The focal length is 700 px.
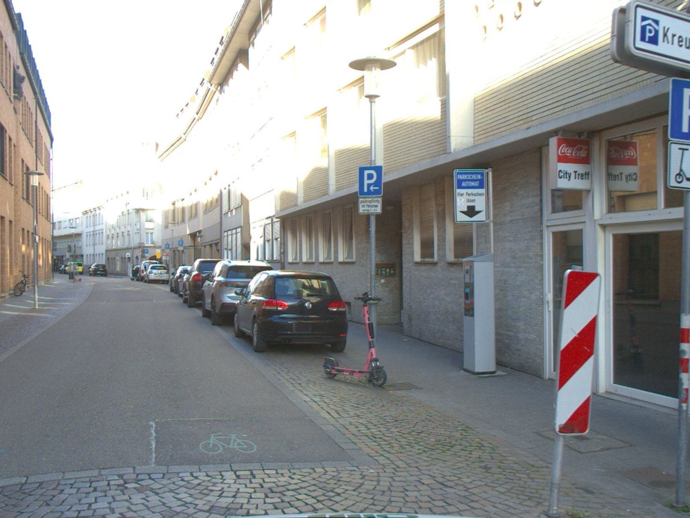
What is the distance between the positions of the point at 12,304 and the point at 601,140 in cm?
2589

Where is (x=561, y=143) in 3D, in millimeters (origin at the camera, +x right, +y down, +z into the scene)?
(2597, -1323, 8416)

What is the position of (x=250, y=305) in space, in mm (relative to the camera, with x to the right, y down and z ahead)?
(-1897, 904, 14008)

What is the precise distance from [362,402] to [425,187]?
7.16m

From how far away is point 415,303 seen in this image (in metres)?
14.9

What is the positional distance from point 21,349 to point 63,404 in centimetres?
632

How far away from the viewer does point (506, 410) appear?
7.99m

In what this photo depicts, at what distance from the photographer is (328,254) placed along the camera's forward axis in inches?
846

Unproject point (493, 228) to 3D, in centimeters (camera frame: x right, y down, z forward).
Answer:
(221, -43, 1045)

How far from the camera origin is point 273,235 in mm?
27755

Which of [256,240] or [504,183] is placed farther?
[256,240]

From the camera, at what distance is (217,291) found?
17590 millimetres

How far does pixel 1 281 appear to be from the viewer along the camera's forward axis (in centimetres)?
2850

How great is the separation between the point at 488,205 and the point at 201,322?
10.4 metres

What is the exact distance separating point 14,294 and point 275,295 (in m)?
25.1

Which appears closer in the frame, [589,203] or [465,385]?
[589,203]

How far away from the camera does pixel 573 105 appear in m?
8.72

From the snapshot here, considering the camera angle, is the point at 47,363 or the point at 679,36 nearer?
the point at 679,36

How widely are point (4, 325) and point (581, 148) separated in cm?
1616

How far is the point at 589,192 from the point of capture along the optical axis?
8745mm

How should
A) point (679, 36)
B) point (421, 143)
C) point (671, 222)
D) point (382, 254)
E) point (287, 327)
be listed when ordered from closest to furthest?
point (679, 36), point (671, 222), point (287, 327), point (421, 143), point (382, 254)

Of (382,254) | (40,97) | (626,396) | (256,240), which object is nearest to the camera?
(626,396)

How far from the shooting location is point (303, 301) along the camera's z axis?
12.5 m
